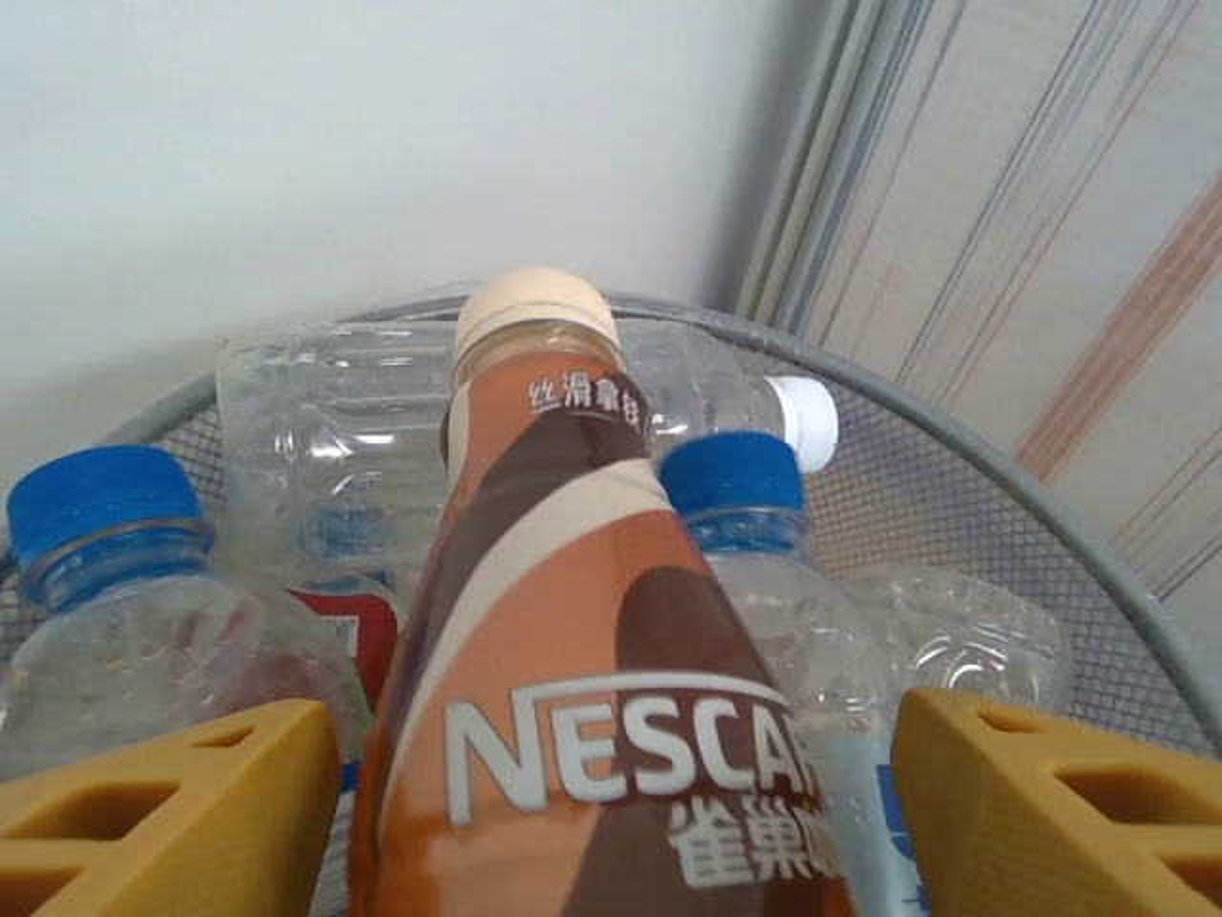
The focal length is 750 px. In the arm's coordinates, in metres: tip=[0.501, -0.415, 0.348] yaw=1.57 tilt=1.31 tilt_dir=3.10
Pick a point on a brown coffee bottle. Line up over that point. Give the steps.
Brown coffee bottle: pixel (566, 556)
Where the gripper would land: (609, 725)
Error right in the picture ≈ -0.008 m
Error up in the picture ≈ 0.009 m
Picture right, in the arm's axes = (cos(yaw), sin(yaw)) = (cos(1.57), sin(1.57)) = (0.001, 1.000)
Picture up, in the arm's axes = (-sin(yaw), cos(yaw)) = (-1.000, 0.001)
Move = error right × picture right + error up × picture up = -0.008 × (0.001, 1.000) + 0.009 × (-1.000, 0.001) = (-0.009, -0.008) m
Goal = tip + move = (0.501, -0.415) + (-0.009, -0.008) = (0.492, -0.423) m
Distance to move = √((-0.009)² + (-0.008)²) = 0.012 m
Lined up before moving (within 0.02 m)? 0.012 < 0.02, so yes
